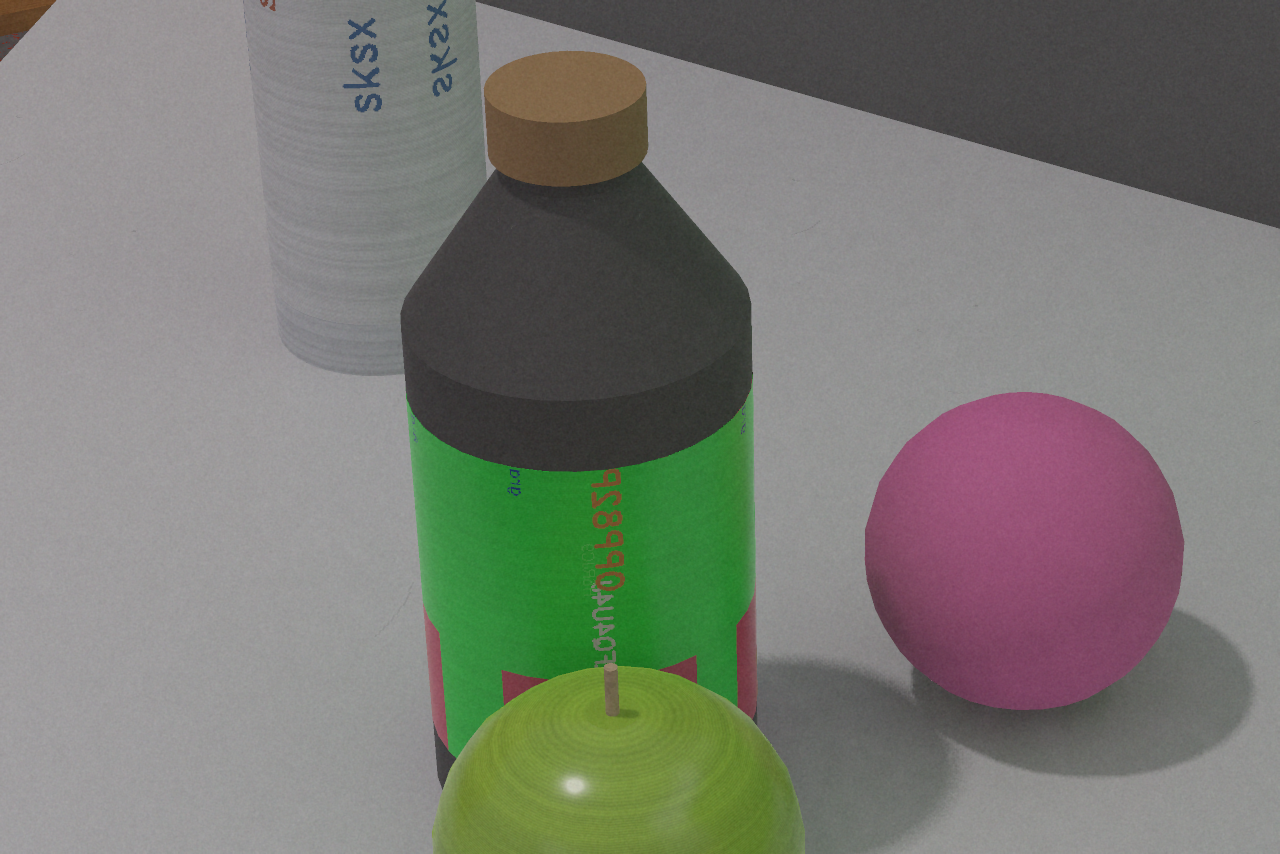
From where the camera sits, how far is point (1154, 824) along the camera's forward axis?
0.646 meters

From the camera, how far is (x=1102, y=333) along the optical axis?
2.660ft

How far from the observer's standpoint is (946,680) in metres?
0.660

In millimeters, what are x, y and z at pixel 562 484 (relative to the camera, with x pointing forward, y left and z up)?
(594, 14, -11)

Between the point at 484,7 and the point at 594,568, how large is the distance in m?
0.418

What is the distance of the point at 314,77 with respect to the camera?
0.761 meters

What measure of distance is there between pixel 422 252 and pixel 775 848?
0.844 feet

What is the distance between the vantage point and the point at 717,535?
61.5 centimetres

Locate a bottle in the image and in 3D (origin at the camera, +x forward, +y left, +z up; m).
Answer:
(578,414), at (0.586, 0.011, 0.002)

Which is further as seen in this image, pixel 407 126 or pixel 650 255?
pixel 407 126

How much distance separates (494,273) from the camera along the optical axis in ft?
1.934

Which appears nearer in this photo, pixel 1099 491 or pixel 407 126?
pixel 1099 491

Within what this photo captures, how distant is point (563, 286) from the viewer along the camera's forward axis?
0.585m

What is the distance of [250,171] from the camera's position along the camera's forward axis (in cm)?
90.1

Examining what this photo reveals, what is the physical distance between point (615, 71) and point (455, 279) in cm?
4.9

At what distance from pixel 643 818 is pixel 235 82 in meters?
0.442

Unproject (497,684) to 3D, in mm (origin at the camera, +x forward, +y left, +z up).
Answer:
(625, 28, -50)

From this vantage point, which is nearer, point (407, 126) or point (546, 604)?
point (546, 604)
